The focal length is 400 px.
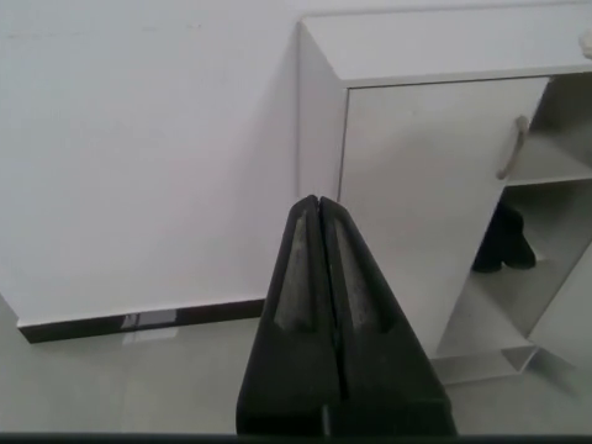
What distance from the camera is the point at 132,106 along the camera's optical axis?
0.70m

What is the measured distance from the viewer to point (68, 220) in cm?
82.9

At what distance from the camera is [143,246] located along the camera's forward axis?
0.91m

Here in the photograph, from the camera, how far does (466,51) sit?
0.51m

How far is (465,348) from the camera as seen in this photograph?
0.93 m

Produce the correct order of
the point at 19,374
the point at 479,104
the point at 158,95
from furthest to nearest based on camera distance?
1. the point at 19,374
2. the point at 158,95
3. the point at 479,104

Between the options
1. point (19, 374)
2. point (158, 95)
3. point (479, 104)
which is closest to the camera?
point (479, 104)

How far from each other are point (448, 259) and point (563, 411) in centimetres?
59.8

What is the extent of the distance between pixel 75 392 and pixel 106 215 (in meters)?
0.47

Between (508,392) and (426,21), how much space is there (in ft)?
2.93

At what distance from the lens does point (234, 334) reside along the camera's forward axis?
109.0cm

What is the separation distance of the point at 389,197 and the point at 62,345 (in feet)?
3.14

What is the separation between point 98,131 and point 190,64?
212 mm

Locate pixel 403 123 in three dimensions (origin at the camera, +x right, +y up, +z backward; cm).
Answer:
(13.6, 12.3, -51.0)

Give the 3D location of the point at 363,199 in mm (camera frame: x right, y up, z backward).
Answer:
(98, 33, -591)

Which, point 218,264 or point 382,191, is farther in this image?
point 218,264

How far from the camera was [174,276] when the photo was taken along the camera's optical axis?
990 millimetres

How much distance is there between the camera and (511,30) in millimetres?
572

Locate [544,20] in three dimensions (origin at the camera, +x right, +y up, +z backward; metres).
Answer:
(0.376, 0.305, -0.614)

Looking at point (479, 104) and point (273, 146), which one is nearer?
point (479, 104)

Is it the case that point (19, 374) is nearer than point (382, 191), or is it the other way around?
point (382, 191)

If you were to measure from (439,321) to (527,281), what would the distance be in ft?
0.68

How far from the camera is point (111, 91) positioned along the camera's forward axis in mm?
680
